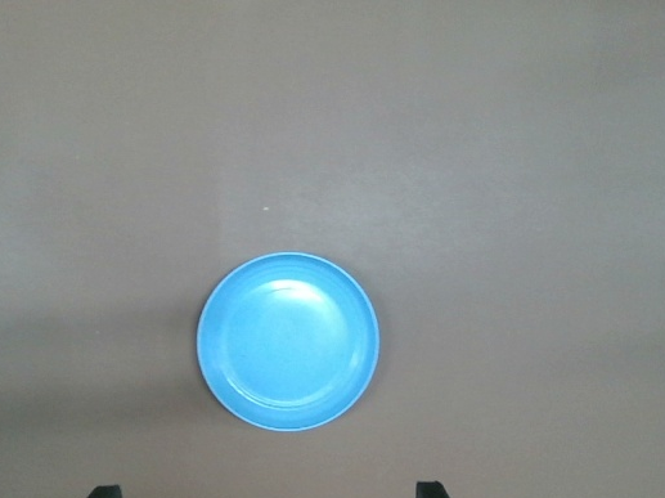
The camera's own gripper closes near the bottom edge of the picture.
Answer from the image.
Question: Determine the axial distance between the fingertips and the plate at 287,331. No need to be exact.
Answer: Roughly 389 millimetres

